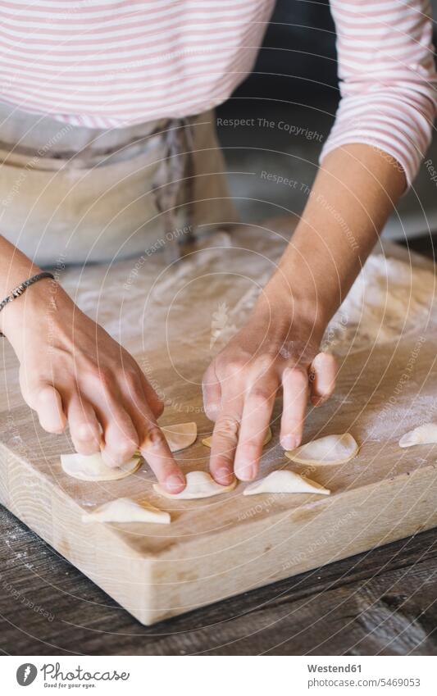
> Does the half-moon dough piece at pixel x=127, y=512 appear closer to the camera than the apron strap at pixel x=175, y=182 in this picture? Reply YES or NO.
YES
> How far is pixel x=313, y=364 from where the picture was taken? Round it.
110 centimetres
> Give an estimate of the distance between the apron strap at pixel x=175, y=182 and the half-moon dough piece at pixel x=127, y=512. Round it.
57 centimetres
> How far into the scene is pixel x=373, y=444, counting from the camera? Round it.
108 centimetres
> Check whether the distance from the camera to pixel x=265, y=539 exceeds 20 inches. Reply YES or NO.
YES
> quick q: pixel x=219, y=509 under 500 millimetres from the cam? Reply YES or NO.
NO
